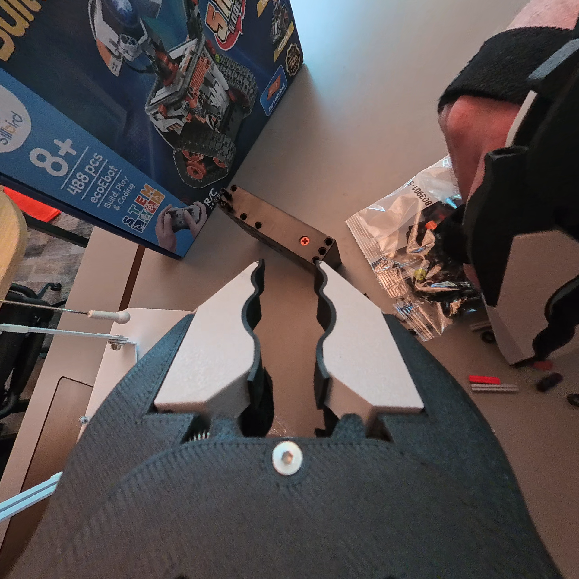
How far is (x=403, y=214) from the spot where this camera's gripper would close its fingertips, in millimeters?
115

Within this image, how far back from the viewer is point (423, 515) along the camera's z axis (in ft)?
0.14

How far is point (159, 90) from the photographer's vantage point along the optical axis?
216 millimetres

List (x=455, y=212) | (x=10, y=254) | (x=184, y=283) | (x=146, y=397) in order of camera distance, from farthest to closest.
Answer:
(x=184, y=283) > (x=10, y=254) > (x=455, y=212) > (x=146, y=397)

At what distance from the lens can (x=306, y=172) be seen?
10.81 inches

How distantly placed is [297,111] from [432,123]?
16.4 centimetres

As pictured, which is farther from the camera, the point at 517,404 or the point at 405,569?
the point at 517,404

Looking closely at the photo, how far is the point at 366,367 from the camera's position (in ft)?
0.24

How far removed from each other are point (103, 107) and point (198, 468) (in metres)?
0.27

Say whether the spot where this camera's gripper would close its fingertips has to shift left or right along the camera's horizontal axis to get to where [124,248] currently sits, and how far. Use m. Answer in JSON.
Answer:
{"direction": "left", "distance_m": 0.267}

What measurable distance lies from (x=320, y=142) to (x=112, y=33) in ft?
0.64

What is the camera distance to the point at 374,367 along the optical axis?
7.2cm

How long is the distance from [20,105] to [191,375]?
0.752 ft

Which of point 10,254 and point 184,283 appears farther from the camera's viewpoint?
point 184,283

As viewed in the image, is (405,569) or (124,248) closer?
(405,569)

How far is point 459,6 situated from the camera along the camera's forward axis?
0.25 m

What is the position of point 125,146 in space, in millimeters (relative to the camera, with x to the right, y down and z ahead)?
(-146, -128, 216)

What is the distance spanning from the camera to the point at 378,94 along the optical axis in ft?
0.86

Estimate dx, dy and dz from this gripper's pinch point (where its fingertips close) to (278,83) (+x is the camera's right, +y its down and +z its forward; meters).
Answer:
(-0.015, -0.248, 0.160)

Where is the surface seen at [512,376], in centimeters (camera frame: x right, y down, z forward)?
(14.2, 5.5, 15.4)

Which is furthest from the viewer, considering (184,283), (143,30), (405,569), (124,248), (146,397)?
(124,248)

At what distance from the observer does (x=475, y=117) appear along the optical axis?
9.6 cm

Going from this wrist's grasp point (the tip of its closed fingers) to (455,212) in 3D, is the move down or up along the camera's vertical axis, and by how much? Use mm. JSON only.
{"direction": "up", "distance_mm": 29}

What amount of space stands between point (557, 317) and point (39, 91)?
0.34 m

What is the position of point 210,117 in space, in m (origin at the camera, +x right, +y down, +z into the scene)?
(-0.085, -0.187, 0.263)

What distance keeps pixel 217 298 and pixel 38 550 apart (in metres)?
0.07

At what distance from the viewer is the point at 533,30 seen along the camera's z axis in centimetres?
8.2
